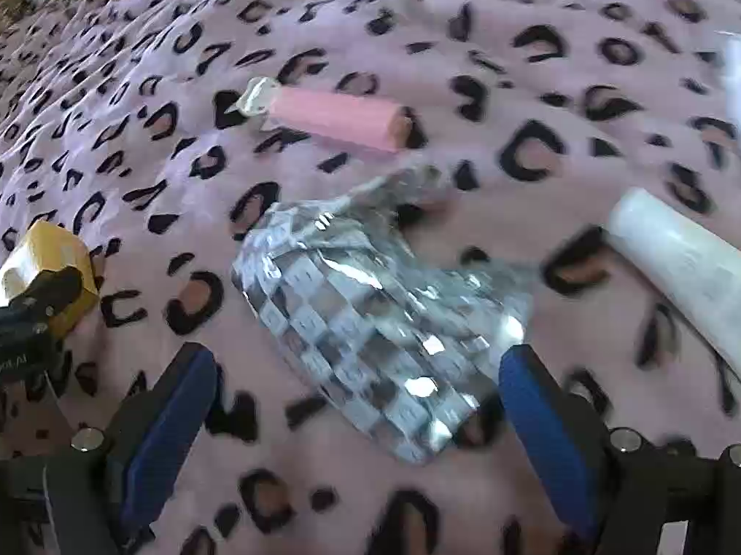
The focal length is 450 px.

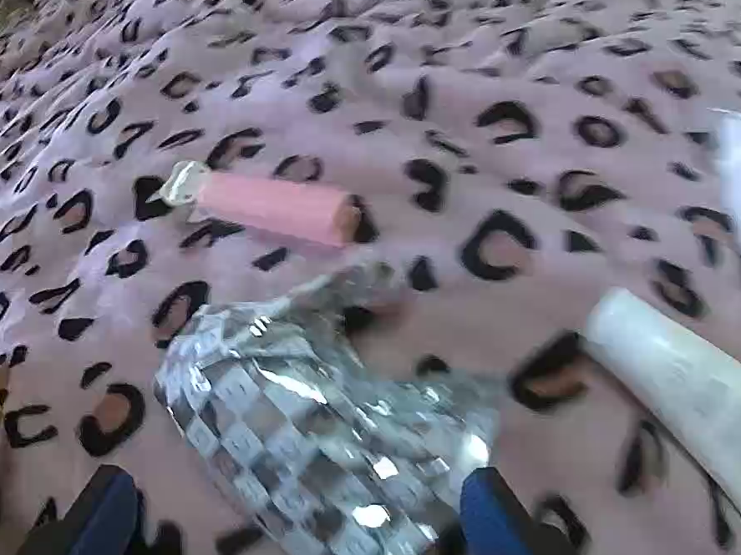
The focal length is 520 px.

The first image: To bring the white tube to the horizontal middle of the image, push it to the left.
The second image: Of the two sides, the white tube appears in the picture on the right.
